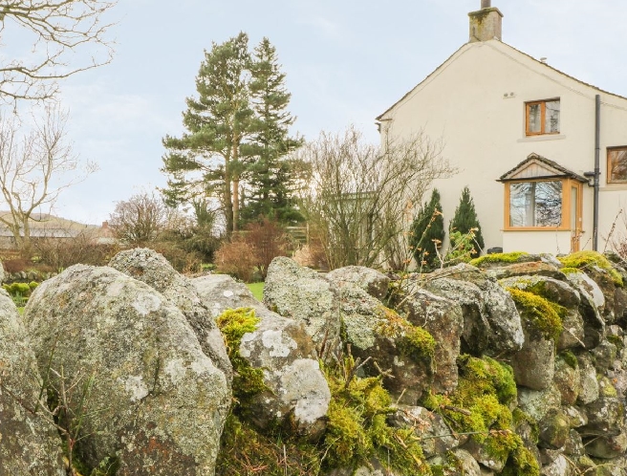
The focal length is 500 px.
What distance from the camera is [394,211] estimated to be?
14054mm

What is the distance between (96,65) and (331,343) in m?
7.99

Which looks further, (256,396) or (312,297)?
(312,297)

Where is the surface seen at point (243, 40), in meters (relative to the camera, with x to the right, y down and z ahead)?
(-4.14, -11.58, 29.37)

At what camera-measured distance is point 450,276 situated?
12.4 ft

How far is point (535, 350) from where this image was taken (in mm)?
3739

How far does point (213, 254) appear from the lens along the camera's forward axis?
858 inches

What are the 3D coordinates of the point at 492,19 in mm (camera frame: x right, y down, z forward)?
(6354, -7763, 18140)

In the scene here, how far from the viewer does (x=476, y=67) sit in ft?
59.7

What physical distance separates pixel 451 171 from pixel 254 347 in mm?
16693

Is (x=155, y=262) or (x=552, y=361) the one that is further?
(x=552, y=361)

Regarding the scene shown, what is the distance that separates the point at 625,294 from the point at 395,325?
401cm

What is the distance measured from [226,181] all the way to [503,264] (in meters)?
24.2

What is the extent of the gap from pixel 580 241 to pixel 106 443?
59.6ft

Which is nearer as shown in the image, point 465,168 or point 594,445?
point 594,445

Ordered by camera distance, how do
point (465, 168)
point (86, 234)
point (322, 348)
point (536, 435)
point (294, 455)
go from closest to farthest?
point (294, 455) → point (322, 348) → point (536, 435) → point (86, 234) → point (465, 168)

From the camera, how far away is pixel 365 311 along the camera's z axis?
9.68 feet

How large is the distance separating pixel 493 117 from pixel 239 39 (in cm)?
1708

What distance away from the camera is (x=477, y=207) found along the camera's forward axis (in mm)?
18879

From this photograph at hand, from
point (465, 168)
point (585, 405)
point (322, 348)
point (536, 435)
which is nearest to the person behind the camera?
point (322, 348)

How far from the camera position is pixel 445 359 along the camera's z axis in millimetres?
3073

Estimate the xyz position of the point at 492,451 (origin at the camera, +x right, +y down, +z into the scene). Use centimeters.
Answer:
(106, 127, 301)

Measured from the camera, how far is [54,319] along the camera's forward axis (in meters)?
1.87
